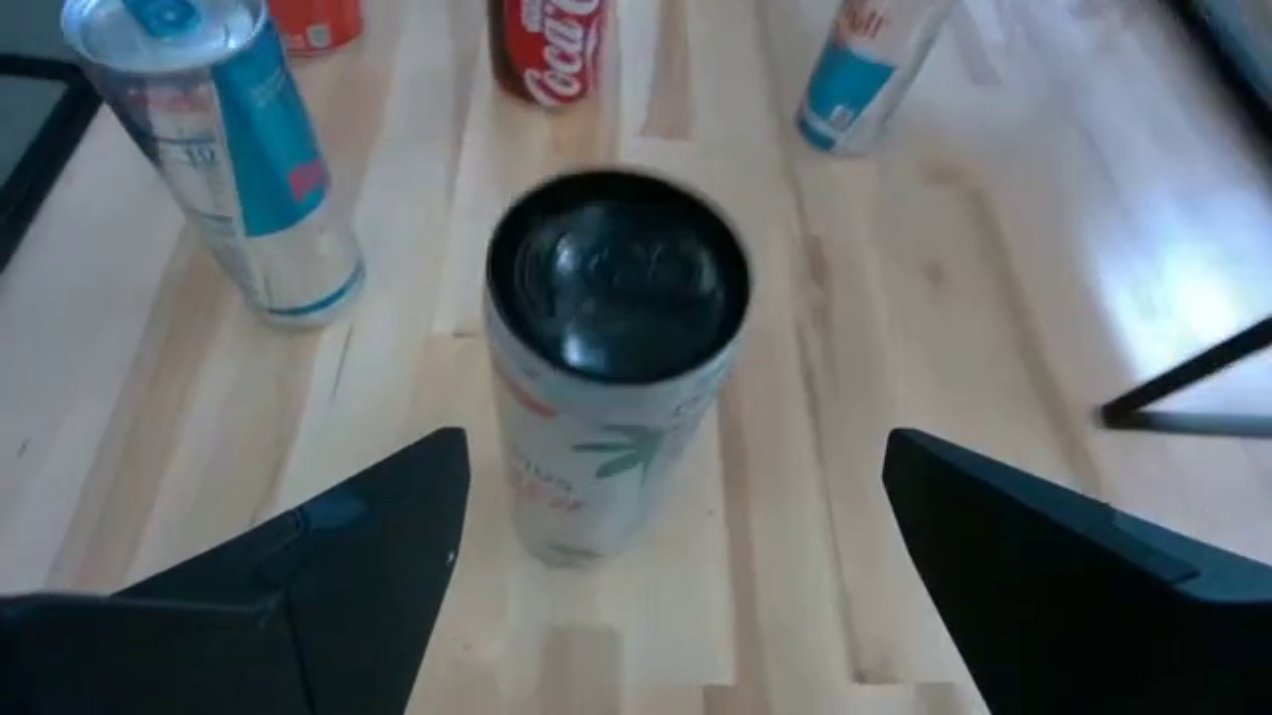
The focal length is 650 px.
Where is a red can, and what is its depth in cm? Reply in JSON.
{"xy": [545, 30], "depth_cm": 32.6}
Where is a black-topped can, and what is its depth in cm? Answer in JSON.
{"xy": [617, 259], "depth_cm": 13.4}
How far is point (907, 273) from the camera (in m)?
0.35
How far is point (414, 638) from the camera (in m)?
0.09
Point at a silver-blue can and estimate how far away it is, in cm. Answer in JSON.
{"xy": [183, 58], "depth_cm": 17.8}
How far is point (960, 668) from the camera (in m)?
0.25
